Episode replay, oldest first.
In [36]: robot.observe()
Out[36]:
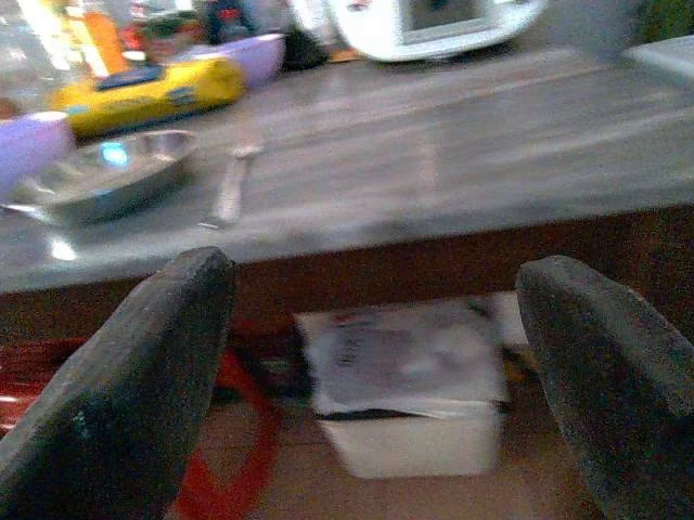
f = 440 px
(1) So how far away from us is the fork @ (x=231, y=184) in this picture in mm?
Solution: 389 millimeters
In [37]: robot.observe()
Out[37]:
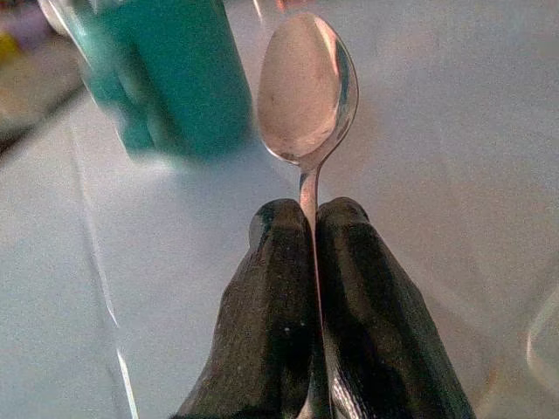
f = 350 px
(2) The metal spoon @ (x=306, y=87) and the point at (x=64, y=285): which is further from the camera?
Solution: The point at (x=64, y=285)
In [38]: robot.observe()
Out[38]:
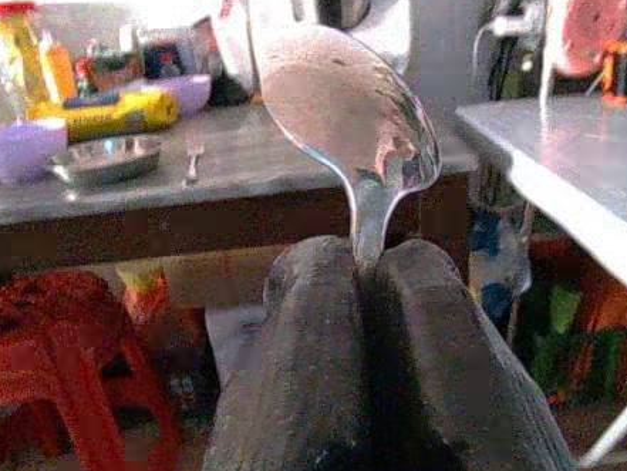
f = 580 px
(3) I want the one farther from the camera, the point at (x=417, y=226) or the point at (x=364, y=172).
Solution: The point at (x=417, y=226)
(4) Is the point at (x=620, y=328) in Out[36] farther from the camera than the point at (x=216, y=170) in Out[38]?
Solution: No
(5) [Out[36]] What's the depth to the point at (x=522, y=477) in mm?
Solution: 837 millimeters
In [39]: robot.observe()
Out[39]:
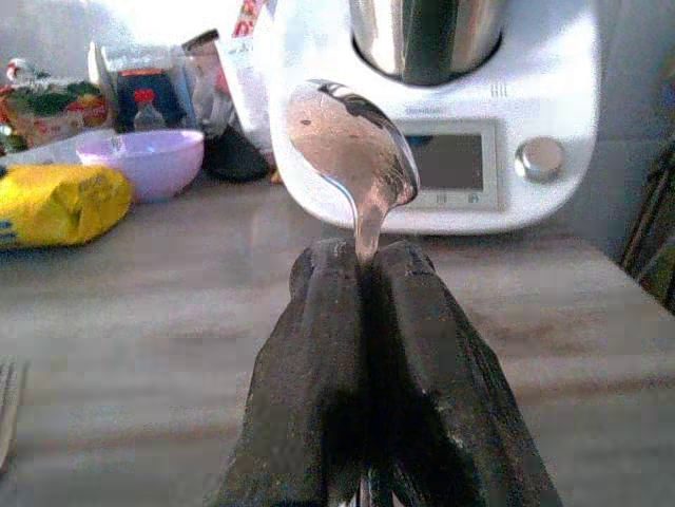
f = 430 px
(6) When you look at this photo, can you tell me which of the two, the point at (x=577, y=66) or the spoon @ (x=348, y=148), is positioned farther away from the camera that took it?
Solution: The point at (x=577, y=66)
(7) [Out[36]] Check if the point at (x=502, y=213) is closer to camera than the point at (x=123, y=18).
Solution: Yes
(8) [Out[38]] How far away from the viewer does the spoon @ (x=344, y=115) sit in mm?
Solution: 123 millimeters
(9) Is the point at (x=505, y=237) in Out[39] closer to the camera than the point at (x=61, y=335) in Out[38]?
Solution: Yes
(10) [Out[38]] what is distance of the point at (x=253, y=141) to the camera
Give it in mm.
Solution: 877 millimeters
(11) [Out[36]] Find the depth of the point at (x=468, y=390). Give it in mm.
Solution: 719 millimeters
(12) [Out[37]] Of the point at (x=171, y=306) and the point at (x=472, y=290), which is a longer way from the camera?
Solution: The point at (x=171, y=306)
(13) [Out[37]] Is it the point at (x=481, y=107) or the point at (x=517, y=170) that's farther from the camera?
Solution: The point at (x=481, y=107)
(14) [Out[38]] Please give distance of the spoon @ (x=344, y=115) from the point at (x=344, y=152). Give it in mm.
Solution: 9 millimeters
